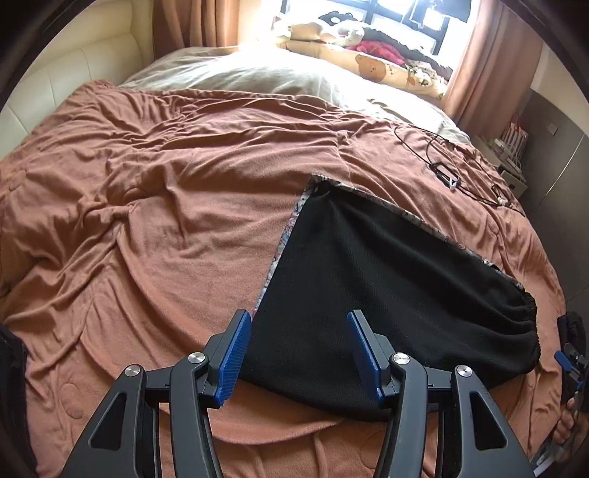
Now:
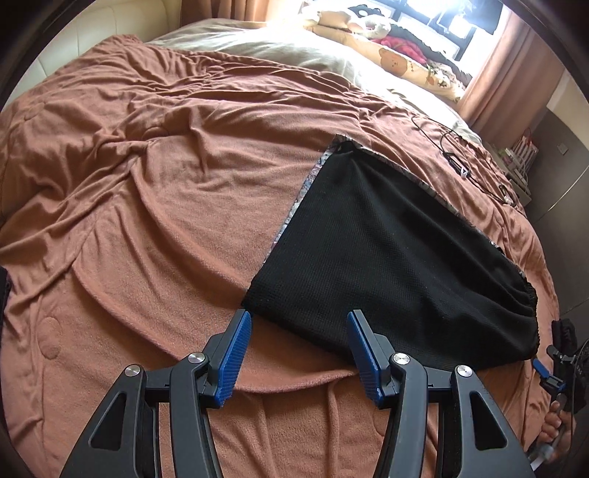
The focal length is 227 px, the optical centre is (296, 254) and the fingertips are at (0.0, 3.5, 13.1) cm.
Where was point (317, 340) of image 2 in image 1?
[299, 399]
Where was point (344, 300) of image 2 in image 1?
[324, 362]
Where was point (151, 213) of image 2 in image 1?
[141, 288]
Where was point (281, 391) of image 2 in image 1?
[271, 442]
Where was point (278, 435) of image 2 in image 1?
[274, 474]
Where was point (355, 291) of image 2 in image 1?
[334, 351]
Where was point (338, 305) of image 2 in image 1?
[318, 365]
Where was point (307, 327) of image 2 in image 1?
[289, 390]
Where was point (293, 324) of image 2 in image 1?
[276, 388]
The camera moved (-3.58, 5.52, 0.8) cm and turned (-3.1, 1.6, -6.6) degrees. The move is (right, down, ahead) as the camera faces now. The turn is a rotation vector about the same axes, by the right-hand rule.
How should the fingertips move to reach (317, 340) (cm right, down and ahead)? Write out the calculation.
In image 1: (299, 399)
Lens distortion: too large to triangulate
Depth ~ 18.8 cm
Right of the camera ~ 1.9 cm
Down from the camera ~ 7.5 cm
Offset = (right, down, depth) - fingertips = (1.9, 7.5, 18.8) - (0.0, 3.5, 13.1) = (1.9, 4.0, 5.7) cm
Would closing now pinch that exact spot? no
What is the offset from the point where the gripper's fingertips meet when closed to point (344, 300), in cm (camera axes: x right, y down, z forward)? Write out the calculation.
In image 1: (324, 362)
Lens distortion: too large to triangulate
Depth ~ 21.2 cm
Right of the camera ~ 4.6 cm
Down from the camera ~ 4.5 cm
Offset = (right, down, depth) - fingertips = (4.6, 4.5, 21.2) - (0.0, 3.5, 13.1) = (4.6, 1.0, 8.1) cm
Would closing now pinch that exact spot? no
